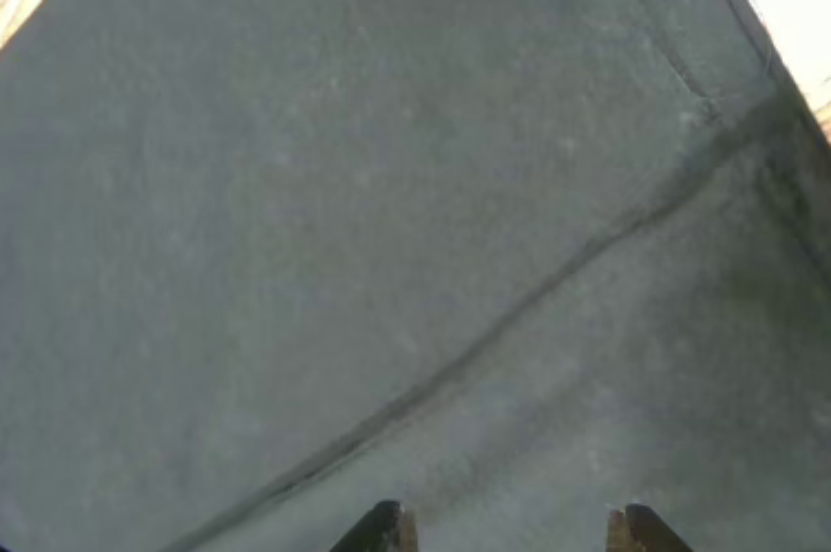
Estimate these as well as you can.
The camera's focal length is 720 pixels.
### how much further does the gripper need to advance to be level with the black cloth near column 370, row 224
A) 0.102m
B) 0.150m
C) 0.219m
B) 0.150m

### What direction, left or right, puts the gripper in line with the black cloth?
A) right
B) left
B) left

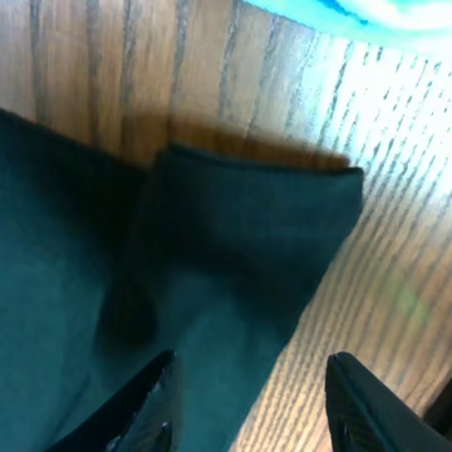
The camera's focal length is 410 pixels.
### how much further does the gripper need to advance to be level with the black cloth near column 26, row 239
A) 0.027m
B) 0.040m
A) 0.027m

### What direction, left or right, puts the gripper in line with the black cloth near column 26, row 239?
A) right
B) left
B) left

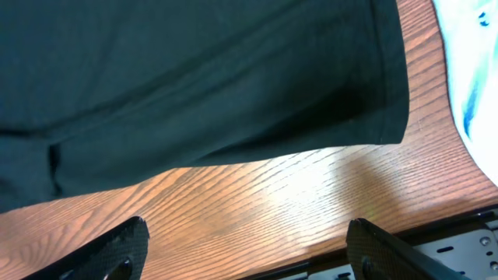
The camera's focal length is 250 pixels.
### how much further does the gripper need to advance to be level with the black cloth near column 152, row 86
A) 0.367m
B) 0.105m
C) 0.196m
C) 0.196m

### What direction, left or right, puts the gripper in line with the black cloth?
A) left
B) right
A) left

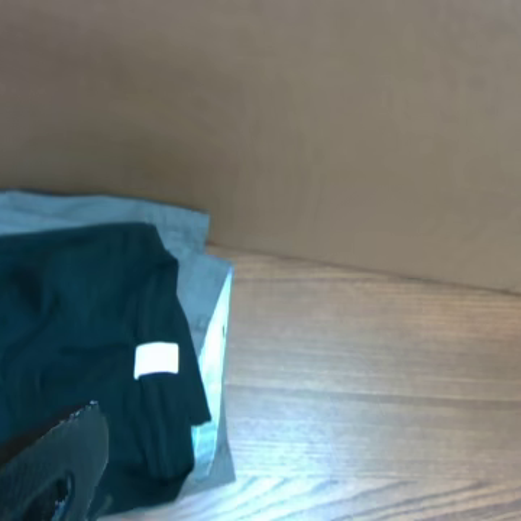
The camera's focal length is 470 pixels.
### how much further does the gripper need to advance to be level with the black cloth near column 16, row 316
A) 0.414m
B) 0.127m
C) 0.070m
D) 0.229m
D) 0.229m

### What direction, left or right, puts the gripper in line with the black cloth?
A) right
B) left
B) left

